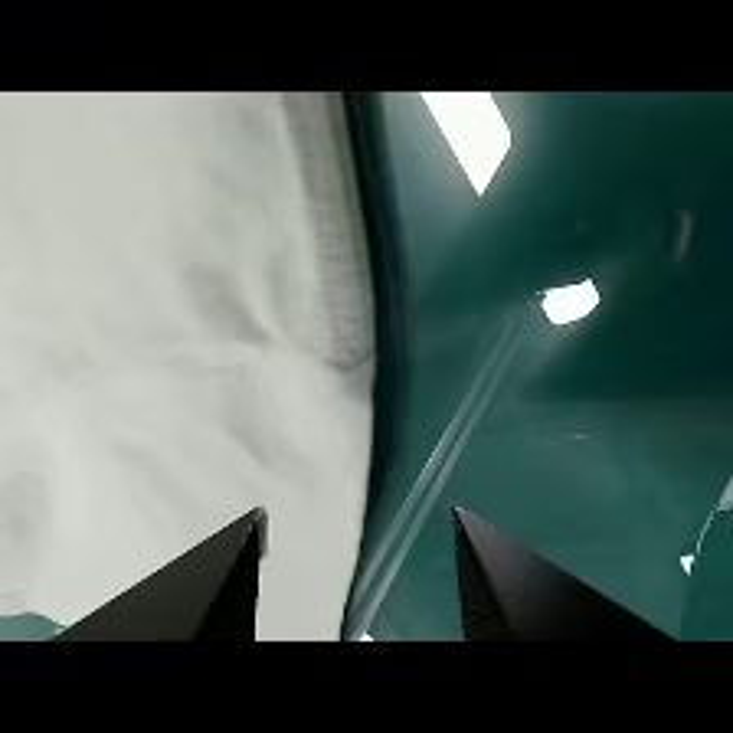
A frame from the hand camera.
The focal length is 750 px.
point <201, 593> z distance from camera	12.4cm
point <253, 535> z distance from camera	15.2cm
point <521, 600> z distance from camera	11.9cm
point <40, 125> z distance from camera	20.8cm
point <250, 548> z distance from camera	14.9cm
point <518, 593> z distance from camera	12.0cm
